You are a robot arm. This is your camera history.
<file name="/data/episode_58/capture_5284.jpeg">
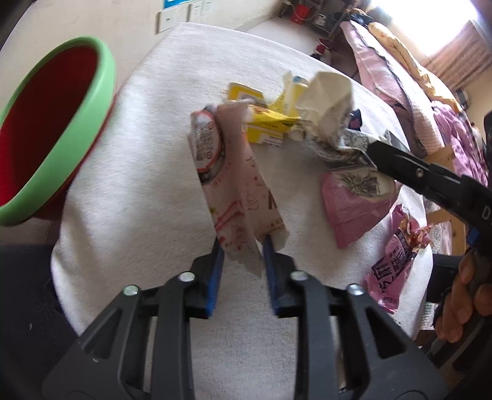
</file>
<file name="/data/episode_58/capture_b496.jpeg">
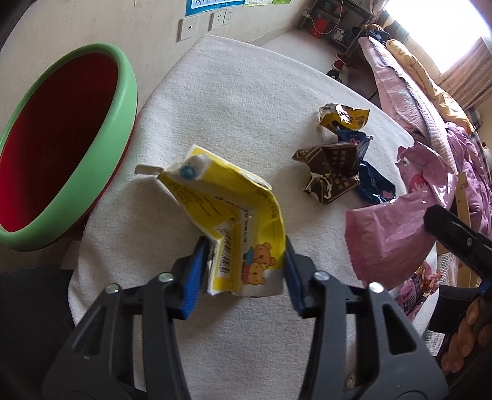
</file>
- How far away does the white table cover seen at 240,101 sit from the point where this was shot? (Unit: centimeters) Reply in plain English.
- The white table cover seen at 240,101 sits 19.0 cm from the camera.
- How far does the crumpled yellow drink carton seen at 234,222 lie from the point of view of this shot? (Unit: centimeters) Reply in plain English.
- The crumpled yellow drink carton seen at 234,222 appears at a camera distance of 11.5 cm.
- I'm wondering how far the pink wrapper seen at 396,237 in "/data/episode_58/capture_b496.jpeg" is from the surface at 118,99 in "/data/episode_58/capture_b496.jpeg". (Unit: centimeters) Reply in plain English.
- Taking depth into account, the surface at 118,99 in "/data/episode_58/capture_b496.jpeg" and the pink wrapper seen at 396,237 in "/data/episode_58/capture_b496.jpeg" are 22.6 cm apart.
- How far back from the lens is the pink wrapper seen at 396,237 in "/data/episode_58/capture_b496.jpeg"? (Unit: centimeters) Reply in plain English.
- The camera depth at the pink wrapper seen at 396,237 in "/data/episode_58/capture_b496.jpeg" is 9.1 cm.
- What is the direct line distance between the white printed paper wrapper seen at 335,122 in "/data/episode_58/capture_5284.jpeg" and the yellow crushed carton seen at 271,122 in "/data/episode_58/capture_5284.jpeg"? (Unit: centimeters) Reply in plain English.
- From the white printed paper wrapper seen at 335,122 in "/data/episode_58/capture_5284.jpeg" to the yellow crushed carton seen at 271,122 in "/data/episode_58/capture_5284.jpeg" it is 6.9 cm.
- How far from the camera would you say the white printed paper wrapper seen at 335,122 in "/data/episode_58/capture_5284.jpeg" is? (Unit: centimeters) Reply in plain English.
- The range from the camera to the white printed paper wrapper seen at 335,122 in "/data/episode_58/capture_5284.jpeg" is 8.2 cm.
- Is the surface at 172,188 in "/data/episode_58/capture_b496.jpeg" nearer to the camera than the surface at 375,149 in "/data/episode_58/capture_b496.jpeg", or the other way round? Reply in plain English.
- For the surface at 375,149 in "/data/episode_58/capture_b496.jpeg" versus the surface at 172,188 in "/data/episode_58/capture_b496.jpeg", closer to the camera is the surface at 172,188 in "/data/episode_58/capture_b496.jpeg".
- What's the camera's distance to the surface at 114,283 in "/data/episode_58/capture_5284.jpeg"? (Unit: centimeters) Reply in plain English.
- From the lens, the surface at 114,283 in "/data/episode_58/capture_5284.jpeg" is about 10.2 cm away.
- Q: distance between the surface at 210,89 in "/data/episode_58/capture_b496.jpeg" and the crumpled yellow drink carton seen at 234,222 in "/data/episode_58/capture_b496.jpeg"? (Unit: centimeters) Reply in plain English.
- Measured in 3D, the distance from the surface at 210,89 in "/data/episode_58/capture_b496.jpeg" to the crumpled yellow drink carton seen at 234,222 in "/data/episode_58/capture_b496.jpeg" is 15.5 cm.
